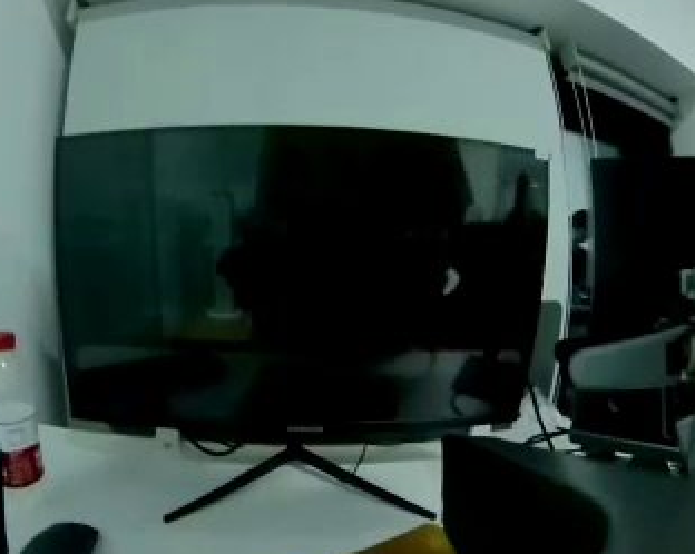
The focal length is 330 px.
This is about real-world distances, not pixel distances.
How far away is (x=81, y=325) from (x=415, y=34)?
93.8 centimetres

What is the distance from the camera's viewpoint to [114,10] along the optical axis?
0.56m

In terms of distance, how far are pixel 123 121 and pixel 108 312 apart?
51.5 centimetres

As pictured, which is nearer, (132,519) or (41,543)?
(41,543)

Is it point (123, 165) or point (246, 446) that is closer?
point (123, 165)

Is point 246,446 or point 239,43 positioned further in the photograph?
point 239,43

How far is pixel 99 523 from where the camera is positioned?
25.1 centimetres

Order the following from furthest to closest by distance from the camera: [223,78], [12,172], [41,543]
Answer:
[223,78]
[12,172]
[41,543]

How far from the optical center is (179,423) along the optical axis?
34.7 centimetres

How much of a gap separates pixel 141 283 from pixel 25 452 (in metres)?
0.25

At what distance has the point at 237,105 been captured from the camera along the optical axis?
65.3 centimetres

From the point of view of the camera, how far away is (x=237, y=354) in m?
0.36

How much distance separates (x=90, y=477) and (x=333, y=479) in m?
0.35

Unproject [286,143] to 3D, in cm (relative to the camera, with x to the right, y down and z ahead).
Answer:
(-5.9, -14.3, 34.6)

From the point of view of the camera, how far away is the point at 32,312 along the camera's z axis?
49.2 cm

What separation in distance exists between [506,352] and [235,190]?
1.290 feet

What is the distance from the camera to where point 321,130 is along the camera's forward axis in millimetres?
355

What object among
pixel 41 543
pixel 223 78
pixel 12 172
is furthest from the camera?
pixel 223 78

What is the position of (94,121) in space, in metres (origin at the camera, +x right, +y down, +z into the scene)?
(-0.523, -0.364, 0.560)

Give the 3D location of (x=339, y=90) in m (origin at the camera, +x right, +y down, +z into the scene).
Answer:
(0.003, -0.411, 0.716)

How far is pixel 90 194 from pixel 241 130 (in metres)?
0.18

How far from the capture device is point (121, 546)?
0.769 feet

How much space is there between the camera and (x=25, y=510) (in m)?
0.22
